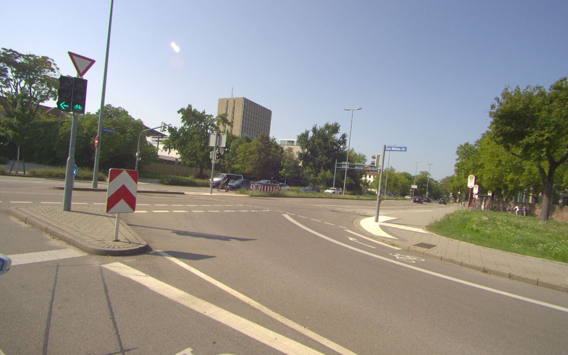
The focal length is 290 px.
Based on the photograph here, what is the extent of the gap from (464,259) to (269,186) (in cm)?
1982

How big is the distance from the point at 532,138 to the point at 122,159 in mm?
49106

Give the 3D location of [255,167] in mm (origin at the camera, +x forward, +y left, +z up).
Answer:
(62895, 6349, 3676)

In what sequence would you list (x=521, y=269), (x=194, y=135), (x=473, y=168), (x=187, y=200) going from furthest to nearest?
(x=473, y=168)
(x=194, y=135)
(x=187, y=200)
(x=521, y=269)

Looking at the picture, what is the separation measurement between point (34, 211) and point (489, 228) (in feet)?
55.1

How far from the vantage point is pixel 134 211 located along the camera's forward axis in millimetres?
5453

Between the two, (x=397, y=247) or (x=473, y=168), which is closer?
(x=397, y=247)

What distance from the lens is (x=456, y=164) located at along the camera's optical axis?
5914 centimetres

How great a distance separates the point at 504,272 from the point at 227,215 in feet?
27.5

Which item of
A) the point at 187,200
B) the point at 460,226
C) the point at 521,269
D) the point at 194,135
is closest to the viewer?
the point at 521,269

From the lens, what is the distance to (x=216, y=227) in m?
8.46

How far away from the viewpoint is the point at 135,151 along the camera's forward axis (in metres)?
38.1

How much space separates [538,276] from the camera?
6.92 meters

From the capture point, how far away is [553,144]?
64.0ft

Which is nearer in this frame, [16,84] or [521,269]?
[521,269]

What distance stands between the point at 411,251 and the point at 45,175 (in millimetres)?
29540

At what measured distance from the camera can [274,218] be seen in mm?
11668

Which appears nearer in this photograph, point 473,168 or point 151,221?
point 151,221

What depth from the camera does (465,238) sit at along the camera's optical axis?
35.3 ft

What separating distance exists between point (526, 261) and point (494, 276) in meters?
2.50

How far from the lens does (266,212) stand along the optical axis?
1298cm

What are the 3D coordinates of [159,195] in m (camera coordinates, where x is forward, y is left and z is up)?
(16.27, 7.00, -0.56)

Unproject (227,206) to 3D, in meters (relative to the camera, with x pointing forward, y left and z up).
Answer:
(13.57, 2.68, -0.95)
